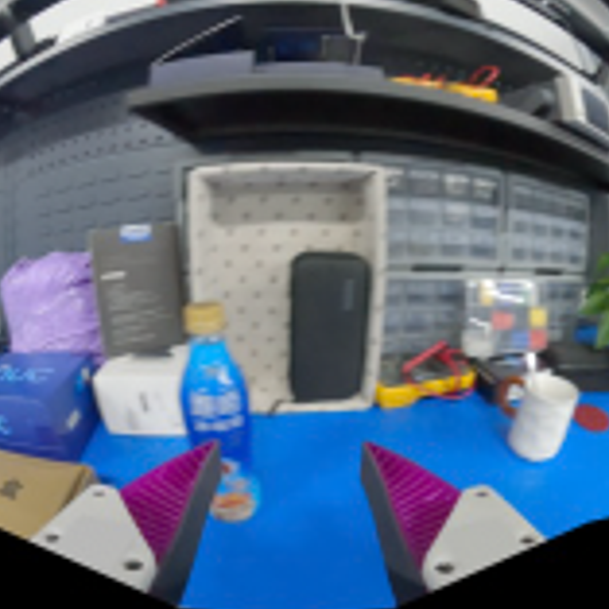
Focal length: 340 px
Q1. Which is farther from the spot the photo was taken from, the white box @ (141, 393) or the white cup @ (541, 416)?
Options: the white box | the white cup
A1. the white box

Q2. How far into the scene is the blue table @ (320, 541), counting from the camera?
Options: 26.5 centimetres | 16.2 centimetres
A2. 26.5 centimetres

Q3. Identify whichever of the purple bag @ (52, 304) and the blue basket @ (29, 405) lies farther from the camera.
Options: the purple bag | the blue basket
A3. the purple bag

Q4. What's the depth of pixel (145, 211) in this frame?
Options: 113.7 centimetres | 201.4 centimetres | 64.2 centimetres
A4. 64.2 centimetres

